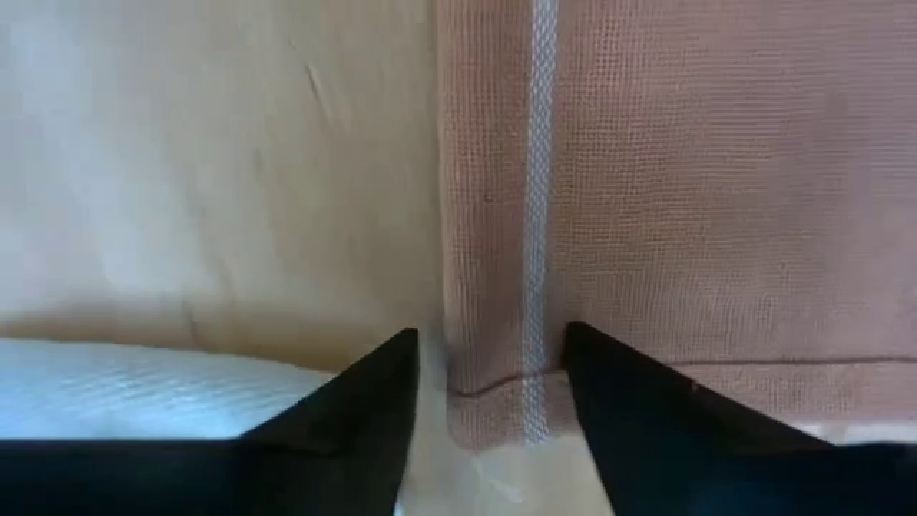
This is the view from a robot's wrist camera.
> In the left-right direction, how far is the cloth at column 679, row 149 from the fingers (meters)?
right 0.04 meters
